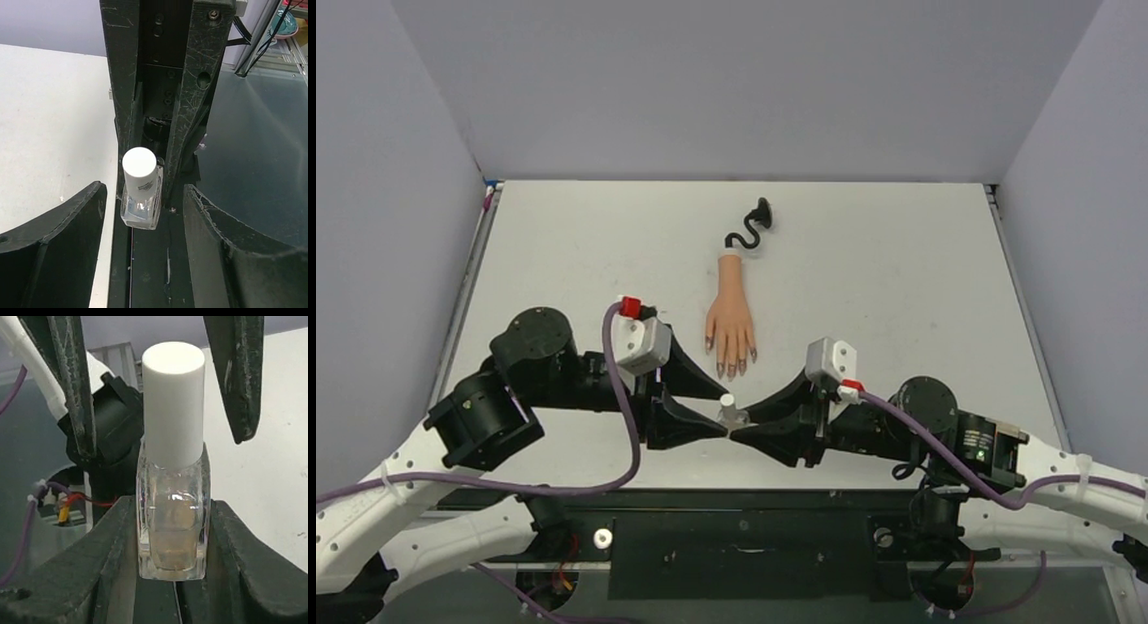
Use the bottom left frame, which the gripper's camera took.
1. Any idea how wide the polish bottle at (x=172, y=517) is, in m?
0.019 metres
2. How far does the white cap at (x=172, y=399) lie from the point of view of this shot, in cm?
11.0 centimetres
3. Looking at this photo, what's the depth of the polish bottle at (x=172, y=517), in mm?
125 millimetres
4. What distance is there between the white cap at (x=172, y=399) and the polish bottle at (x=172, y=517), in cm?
3.3 centimetres
